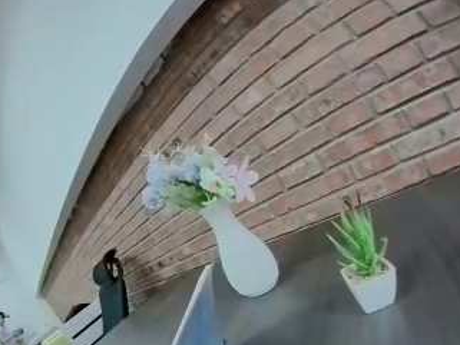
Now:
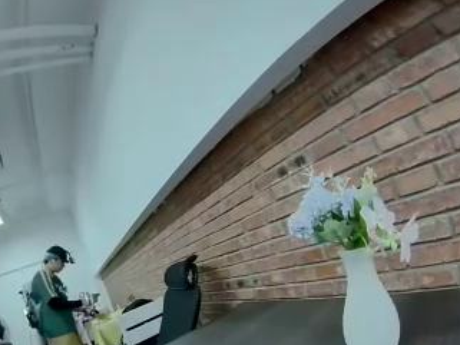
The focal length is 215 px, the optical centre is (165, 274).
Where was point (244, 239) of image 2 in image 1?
[151, 224]
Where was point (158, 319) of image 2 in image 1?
[99, 321]
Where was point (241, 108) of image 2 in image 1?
[116, 106]
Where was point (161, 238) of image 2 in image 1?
[83, 242]
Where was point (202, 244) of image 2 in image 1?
[118, 237]
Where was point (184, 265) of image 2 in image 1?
[104, 261]
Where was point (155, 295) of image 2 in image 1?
[92, 298]
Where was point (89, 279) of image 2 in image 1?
[31, 301]
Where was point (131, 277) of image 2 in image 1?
[68, 287]
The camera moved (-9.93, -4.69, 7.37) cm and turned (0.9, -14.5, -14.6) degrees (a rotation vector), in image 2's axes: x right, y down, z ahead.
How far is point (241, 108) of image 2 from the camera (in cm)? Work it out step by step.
Match in image 1: (116, 106)
Lens distortion: too large to triangulate
Estimated depth ≈ 57.0 cm
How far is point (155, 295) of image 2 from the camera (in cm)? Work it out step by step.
Match in image 1: (92, 298)
Lens distortion: small
Without the rotation = (92, 298) rotated by (-0.9, 14.5, 14.6) degrees = (145, 289)
Shift in x = 145 − 155 = -10 px
Pixels from centre = 145 − 165 = -20 px
Depth = (focal length × move right − pixels from centre × move ahead) ÷ shift = (215 × (-9.93) − (-20) × 7.37) ÷ (-10) = (-2134.95 − (-147.4)) ÷ (-10) = -1987.55 ÷ (-10) = 198.8 cm
